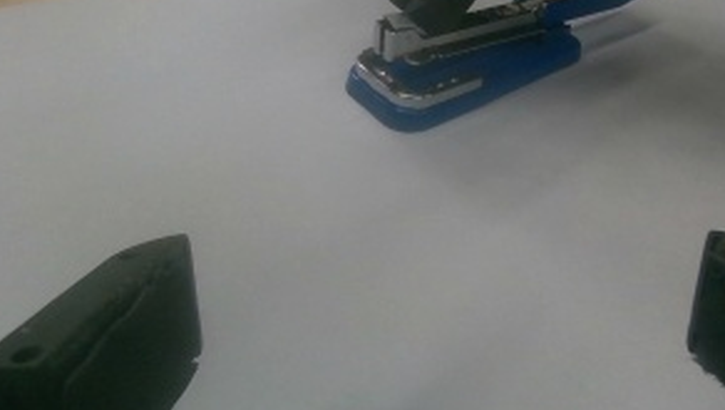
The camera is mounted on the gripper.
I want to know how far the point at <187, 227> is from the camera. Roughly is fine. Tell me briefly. Around 21 centimeters.
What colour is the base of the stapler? The base of the stapler is blue.
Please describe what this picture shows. The picture shows a blue and metallic stapler on a plain pale surface, with the dark fingers of a gripper visible at the lower left and right edges.
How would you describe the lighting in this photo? Rather dim, with soft shadows.
